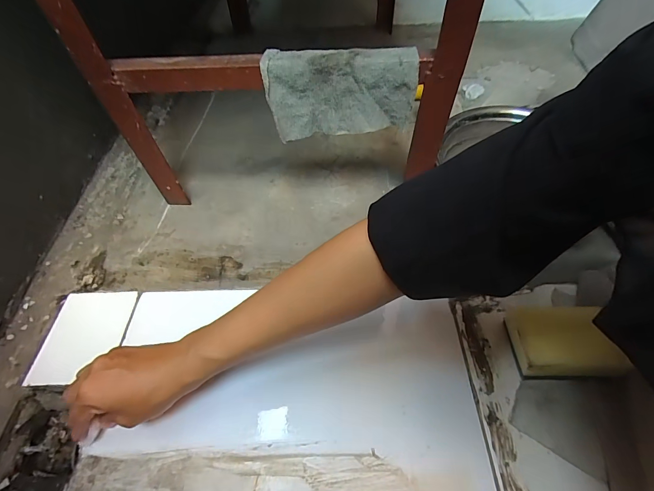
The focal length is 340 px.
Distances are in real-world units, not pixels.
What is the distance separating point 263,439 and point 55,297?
35.5 cm

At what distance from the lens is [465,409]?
0.35 m

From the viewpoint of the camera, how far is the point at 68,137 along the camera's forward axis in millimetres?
559

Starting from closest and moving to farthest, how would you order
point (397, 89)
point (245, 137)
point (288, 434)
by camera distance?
point (288, 434), point (397, 89), point (245, 137)

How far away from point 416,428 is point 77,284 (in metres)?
0.48

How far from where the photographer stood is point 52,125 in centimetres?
53.3

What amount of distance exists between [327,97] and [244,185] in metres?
0.23

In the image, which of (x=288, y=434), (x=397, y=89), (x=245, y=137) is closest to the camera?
(x=288, y=434)

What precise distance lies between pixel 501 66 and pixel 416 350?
69.2 cm

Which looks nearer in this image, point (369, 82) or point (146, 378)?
point (146, 378)

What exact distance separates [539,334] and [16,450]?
0.58m

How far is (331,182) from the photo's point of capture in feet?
1.83

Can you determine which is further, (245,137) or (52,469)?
(245,137)

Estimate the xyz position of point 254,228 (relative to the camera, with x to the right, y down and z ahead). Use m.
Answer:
(-0.109, -0.026, 0.509)

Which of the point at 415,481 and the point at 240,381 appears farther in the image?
the point at 240,381

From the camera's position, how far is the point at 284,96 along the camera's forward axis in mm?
389

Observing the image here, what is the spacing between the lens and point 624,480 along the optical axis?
288mm

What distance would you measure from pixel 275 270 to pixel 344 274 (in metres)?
0.21

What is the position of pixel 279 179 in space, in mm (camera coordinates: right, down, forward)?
(-79, -110, 565)

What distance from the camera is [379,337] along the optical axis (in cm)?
39.3

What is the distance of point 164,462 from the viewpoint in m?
0.33

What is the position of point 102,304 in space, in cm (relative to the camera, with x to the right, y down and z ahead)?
(-29.0, 7.5, 44.3)

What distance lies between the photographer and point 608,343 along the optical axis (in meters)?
0.35
